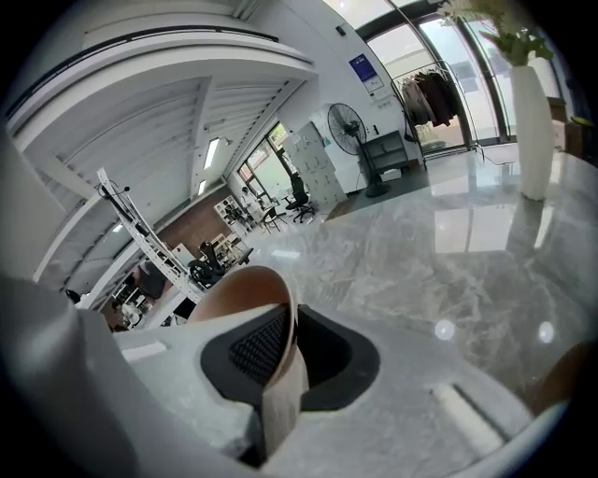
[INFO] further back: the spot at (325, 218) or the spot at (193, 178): the spot at (193, 178)
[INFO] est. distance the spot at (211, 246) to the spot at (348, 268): 316 centimetres
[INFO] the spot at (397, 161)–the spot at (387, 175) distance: 33 centimetres
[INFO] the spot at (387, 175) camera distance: 211 centimetres
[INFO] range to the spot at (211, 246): 276 centimetres
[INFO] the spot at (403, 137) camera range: 178 centimetres
